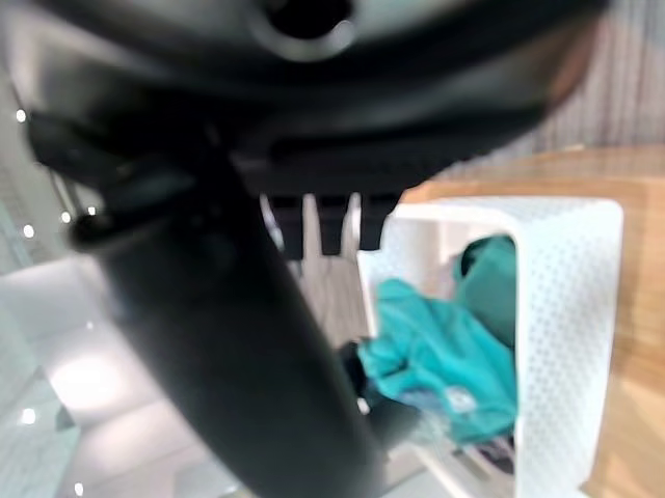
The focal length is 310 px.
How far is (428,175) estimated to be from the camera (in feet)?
0.255

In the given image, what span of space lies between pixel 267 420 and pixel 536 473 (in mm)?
350

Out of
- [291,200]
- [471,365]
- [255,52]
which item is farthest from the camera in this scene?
[471,365]

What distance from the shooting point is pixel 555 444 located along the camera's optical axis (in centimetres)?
29.6

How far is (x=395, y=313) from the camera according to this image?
295 mm

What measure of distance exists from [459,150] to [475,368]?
9.25 inches

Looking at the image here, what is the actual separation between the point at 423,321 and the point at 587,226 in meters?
0.154

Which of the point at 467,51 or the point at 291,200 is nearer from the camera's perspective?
the point at 467,51

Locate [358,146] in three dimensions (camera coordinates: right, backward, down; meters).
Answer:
(0.006, -0.063, -0.023)

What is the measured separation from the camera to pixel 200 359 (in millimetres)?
59

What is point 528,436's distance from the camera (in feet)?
0.919

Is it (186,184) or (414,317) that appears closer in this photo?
(186,184)

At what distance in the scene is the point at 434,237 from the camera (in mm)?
447

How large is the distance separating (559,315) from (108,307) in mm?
314

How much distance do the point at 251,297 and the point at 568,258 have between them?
0.941ft

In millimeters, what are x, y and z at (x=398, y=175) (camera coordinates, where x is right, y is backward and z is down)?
(17, -78, -21)

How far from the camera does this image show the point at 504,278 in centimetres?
30.4

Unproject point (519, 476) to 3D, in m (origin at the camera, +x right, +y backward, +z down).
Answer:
(0.172, -0.286, 0.200)

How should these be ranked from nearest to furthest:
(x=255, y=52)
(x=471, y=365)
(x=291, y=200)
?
(x=255, y=52) < (x=291, y=200) < (x=471, y=365)

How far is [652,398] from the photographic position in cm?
30.0

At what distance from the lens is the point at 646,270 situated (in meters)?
0.270

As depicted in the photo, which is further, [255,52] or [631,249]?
[631,249]

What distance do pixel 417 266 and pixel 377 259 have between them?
0.198 ft
